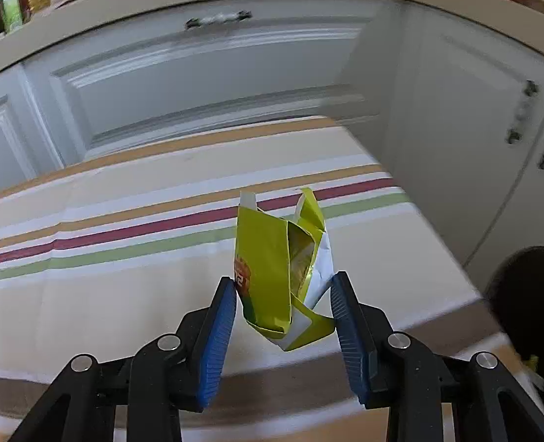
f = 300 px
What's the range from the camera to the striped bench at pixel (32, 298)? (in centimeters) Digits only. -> 17.0
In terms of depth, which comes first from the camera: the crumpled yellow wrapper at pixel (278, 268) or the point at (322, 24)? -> crumpled yellow wrapper at pixel (278, 268)
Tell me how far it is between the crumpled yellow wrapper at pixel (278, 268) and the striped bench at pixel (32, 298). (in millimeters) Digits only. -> 201
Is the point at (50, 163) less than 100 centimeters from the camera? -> yes
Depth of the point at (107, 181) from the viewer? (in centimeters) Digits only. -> 25.9
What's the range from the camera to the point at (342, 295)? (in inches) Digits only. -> 4.0
